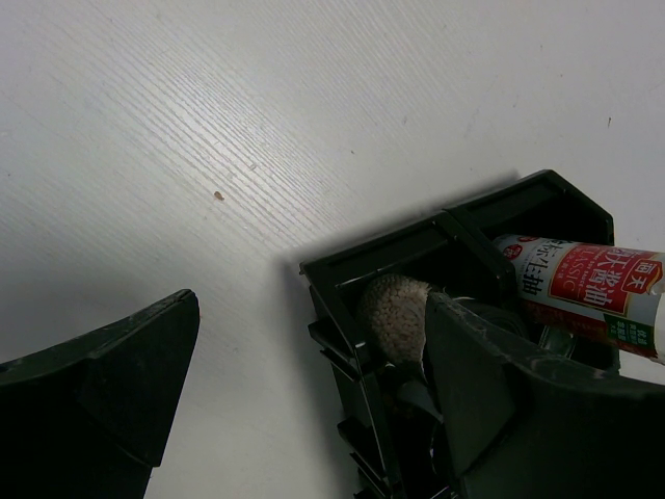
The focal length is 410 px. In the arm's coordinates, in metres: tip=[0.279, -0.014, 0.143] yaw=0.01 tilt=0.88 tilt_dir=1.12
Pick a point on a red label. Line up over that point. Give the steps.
Red label: at (594, 276)
Spot straight below the gripper: (221, 257)
Gap right in the image ≈ 0.198 m
Gap up in the image ≈ -0.008 m
Image right, in the arm's axes = (cos(yaw), sin(yaw)) = (cos(0.01), sin(0.01)) = (1.000, 0.010)
Image up, in the arm's axes = (-sin(yaw), cos(yaw)) = (-0.010, 1.000)
Move = gap right × image right + gap up × image up = 0.198 × (1.000, 0.010) + (-0.008) × (-0.010, 1.000) = (0.198, -0.006) m
Target = tip + move = (0.279, -0.014) + (0.198, -0.006) = (0.477, -0.020) m
Distance to move = √(0.198² + (-0.006)²) = 0.198 m
Lined up before the move (within 0.02 m)? 0.198 ≥ 0.02, so no
